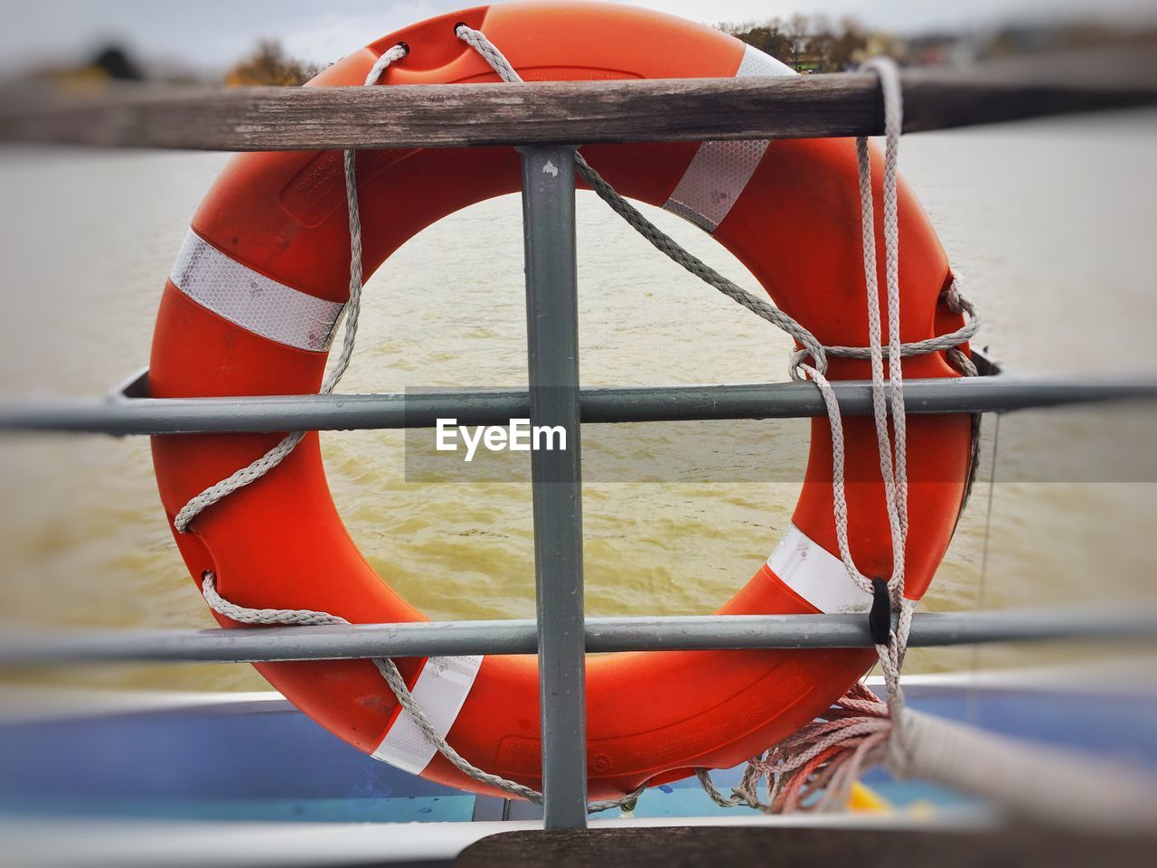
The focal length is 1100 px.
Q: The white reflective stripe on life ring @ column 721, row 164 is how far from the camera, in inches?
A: About 37.8 inches.
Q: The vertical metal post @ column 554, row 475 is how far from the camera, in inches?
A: About 35.4 inches.
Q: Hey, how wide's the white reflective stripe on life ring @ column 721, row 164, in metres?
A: About 0.053 metres.
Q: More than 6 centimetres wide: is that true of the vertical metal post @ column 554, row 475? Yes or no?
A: No.
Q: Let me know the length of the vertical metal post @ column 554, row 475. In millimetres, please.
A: About 557 millimetres.
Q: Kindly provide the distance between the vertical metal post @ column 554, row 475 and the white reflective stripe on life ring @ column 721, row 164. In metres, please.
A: About 0.311 metres.
